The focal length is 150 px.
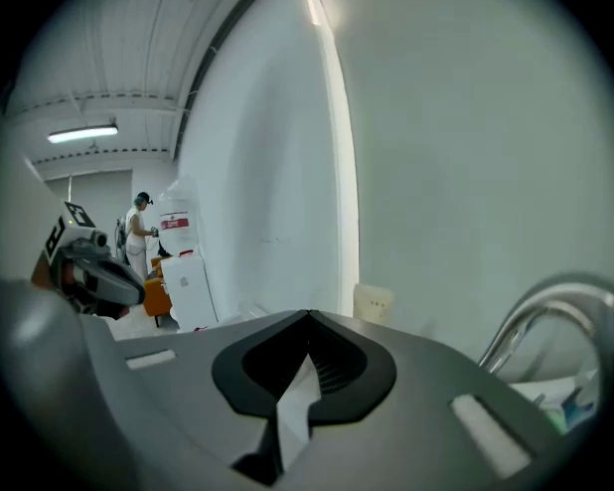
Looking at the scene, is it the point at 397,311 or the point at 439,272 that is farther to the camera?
the point at 397,311

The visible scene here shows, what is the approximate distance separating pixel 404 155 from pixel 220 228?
2.175ft

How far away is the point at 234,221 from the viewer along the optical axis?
45.5 cm

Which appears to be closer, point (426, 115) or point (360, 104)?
point (426, 115)

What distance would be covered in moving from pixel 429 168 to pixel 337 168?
0.198 meters

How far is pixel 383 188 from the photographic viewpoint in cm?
29.7

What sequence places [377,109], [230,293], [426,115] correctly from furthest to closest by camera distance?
[230,293], [377,109], [426,115]

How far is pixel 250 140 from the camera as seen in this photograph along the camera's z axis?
0.336m

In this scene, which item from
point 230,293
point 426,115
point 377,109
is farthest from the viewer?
point 230,293

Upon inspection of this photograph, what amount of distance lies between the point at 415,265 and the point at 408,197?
0.483 ft

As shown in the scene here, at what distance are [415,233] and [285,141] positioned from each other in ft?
1.059

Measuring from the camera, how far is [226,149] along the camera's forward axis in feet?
1.504

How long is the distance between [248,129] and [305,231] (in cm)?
34.3

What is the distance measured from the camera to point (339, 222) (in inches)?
13.40

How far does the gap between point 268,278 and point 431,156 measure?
455mm

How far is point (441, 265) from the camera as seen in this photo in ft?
0.794

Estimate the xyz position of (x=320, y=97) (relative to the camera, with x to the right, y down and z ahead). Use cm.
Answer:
(2.8, -34.1, 25.8)

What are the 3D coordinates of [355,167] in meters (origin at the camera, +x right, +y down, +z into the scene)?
(0.118, -0.192, 0.332)

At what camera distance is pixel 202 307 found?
93.3 cm

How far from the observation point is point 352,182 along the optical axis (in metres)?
0.337

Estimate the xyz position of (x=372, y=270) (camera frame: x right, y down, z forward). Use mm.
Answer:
(159, 63, 349)

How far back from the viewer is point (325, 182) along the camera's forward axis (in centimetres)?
30.2

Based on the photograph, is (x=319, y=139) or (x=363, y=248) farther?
(x=363, y=248)
